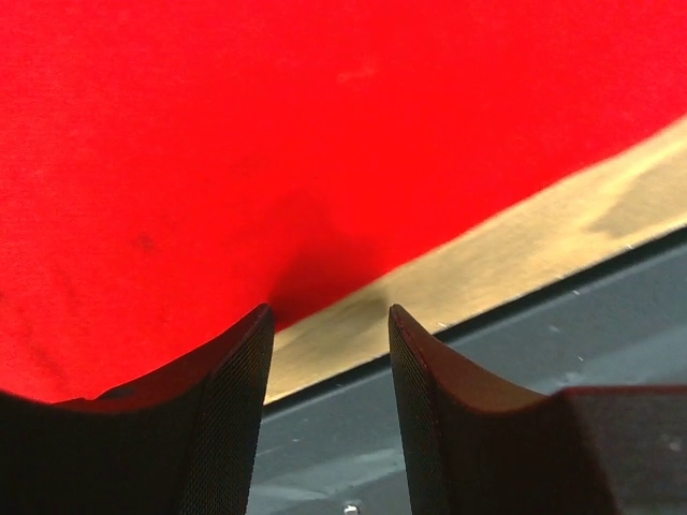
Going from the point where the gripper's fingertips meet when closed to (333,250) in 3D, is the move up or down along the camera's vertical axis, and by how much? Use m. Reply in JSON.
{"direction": "up", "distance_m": 0.023}

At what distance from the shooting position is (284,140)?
121mm

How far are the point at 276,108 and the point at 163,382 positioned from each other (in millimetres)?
76

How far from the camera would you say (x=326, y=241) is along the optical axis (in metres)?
0.140

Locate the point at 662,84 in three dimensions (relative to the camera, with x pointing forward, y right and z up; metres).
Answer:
(0.120, 0.091, 0.051)

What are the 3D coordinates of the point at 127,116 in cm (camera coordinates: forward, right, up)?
(11.4, -6.0, 4.0)

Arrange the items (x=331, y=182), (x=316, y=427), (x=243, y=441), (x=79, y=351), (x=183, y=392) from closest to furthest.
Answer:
(x=183, y=392), (x=243, y=441), (x=331, y=182), (x=79, y=351), (x=316, y=427)

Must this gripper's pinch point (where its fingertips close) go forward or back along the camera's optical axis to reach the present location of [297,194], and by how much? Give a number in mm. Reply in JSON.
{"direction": "back", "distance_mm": 19}

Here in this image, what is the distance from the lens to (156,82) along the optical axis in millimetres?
110

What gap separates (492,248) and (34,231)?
0.149 meters

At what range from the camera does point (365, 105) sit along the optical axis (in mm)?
117

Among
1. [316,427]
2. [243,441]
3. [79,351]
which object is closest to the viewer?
[243,441]

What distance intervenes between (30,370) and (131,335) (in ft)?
0.152

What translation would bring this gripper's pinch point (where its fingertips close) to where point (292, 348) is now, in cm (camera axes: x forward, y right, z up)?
(1.5, -1.5, -1.5)

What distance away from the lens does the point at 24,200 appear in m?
0.124

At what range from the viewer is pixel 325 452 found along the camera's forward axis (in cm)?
19.9

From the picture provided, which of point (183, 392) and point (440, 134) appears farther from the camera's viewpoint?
point (440, 134)

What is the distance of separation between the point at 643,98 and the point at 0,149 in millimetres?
184

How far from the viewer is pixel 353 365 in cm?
17.1

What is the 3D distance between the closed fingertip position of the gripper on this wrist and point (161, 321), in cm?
6.1

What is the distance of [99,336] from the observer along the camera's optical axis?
0.502ft

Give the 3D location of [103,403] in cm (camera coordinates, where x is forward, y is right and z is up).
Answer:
(6.5, -3.8, -2.2)

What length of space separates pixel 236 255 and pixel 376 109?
0.064 metres

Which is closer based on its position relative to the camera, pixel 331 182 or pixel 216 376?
pixel 216 376

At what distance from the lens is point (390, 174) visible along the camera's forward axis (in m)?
0.129

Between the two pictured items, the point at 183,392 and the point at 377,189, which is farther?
the point at 377,189

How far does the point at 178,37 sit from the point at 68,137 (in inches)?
1.69
